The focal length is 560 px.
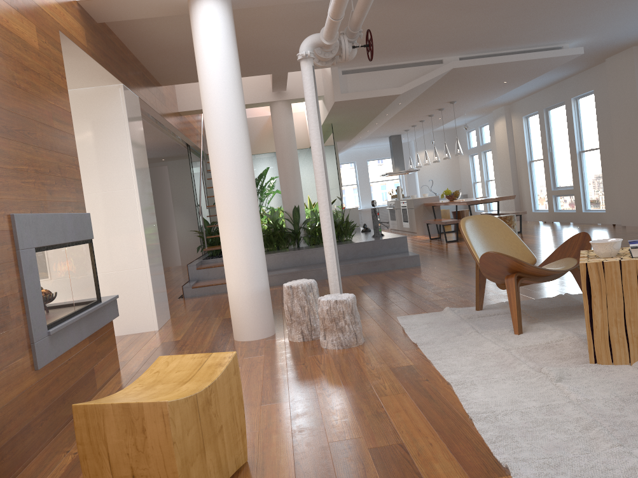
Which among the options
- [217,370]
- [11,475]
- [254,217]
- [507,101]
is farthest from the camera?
[507,101]

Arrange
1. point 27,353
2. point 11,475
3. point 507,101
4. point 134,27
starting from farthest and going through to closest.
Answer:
point 507,101
point 134,27
point 27,353
point 11,475

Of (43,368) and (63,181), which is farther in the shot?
(63,181)

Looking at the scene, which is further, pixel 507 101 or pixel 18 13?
pixel 507 101

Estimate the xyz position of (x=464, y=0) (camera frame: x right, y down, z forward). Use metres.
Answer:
(1.38, -2.26, 5.34)

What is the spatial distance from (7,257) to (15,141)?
2.00ft

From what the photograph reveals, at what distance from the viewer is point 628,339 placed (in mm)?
2699

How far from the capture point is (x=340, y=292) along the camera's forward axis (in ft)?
15.1

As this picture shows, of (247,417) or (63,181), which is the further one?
(63,181)

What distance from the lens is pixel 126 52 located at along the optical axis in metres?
5.40

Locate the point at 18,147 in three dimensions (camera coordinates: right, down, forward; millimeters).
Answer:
(-1476, -449, 2772)

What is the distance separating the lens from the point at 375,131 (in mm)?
13318

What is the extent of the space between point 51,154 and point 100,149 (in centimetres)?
201

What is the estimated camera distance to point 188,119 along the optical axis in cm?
927

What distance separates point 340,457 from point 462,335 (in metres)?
1.76

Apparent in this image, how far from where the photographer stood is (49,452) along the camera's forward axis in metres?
2.56

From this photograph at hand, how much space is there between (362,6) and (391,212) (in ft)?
36.3

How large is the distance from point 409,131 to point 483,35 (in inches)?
299

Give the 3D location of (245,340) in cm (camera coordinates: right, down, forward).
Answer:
(-56, 78, 432)

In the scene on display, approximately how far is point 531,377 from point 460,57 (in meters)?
5.83

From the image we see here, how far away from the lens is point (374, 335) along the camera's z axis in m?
3.97

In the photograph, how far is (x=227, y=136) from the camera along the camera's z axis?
4216mm

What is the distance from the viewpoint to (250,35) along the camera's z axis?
557 cm
